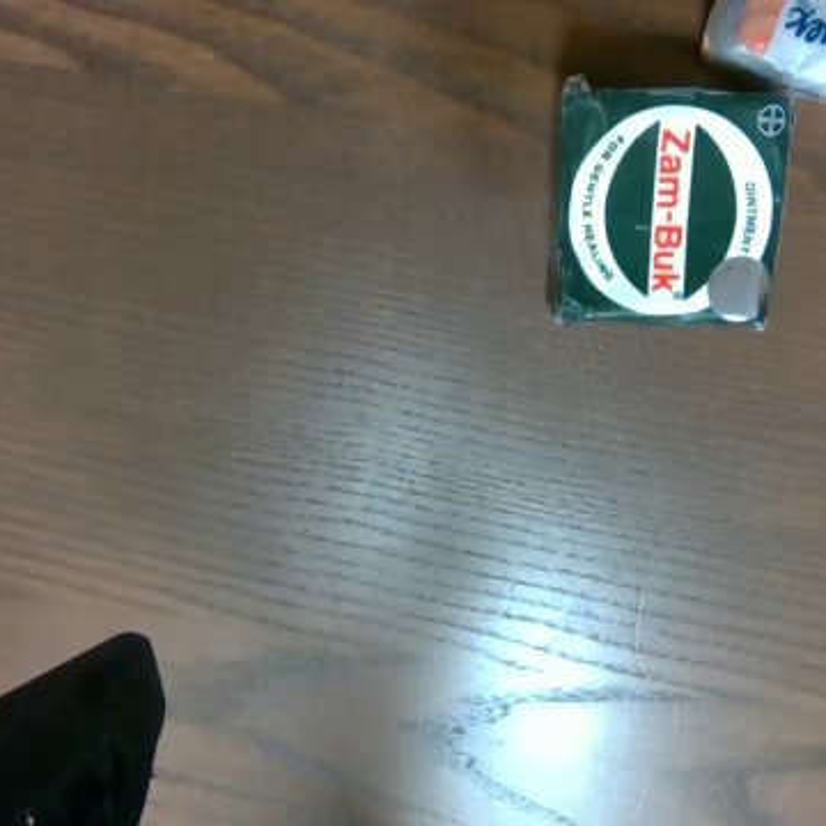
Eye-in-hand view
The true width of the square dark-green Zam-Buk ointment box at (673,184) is 6 centimeters.
